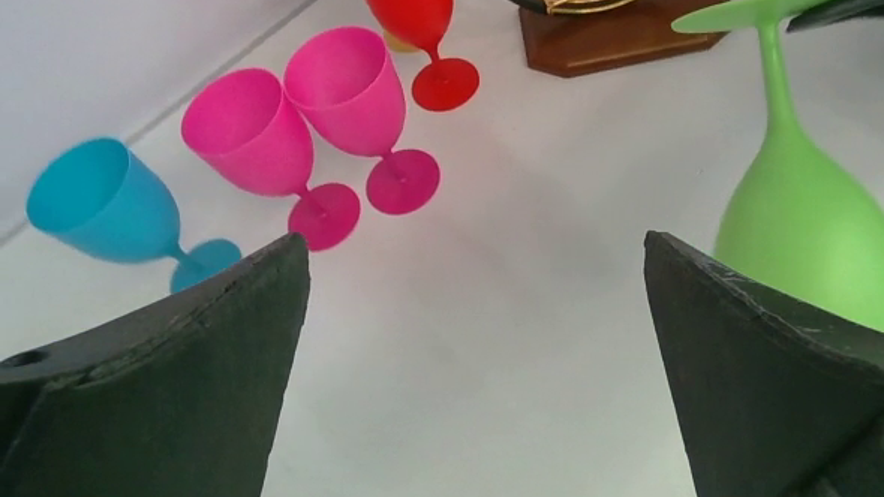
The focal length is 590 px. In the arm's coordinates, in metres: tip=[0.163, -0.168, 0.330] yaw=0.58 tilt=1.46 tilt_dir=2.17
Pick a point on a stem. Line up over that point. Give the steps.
Stem: at (781, 113)
Going straight down, the gripper lands at: (578, 440)
Gap right in the picture ~ 0.112 m
Gap up in the picture ~ 0.085 m
Picture right, in the arm's axes = (cos(yaw), sin(yaw)) = (cos(0.58), sin(0.58)) = (0.836, 0.548)
Picture up, in the arm's axes = (-sin(yaw), cos(yaw)) = (-0.548, 0.836)
Move = gap right * picture right + gap up * picture up = 0.112 * (0.836, 0.548) + 0.085 * (-0.548, 0.836) = (0.047, 0.132) m
Target = tip + move = (0.163, -0.168) + (0.047, 0.132) = (0.210, -0.036) m
Length of the move = sqrt(0.047**2 + 0.132**2) = 0.140 m
Lined up before the move (within 0.02 m)? 0.140 >= 0.02, so no
